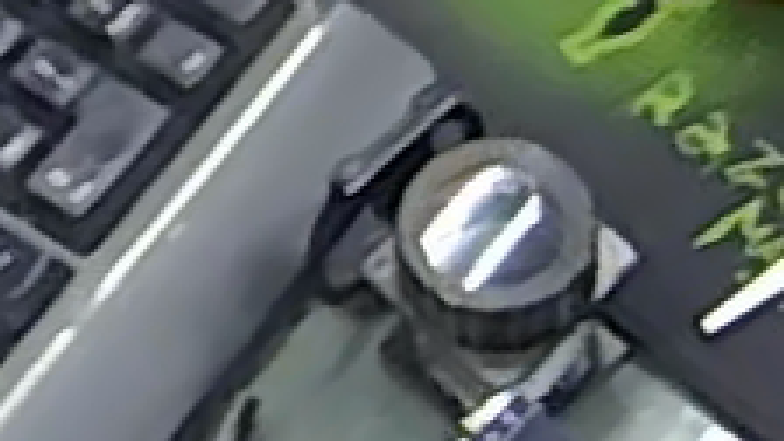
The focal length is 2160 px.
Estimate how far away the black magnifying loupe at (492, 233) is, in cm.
42.9
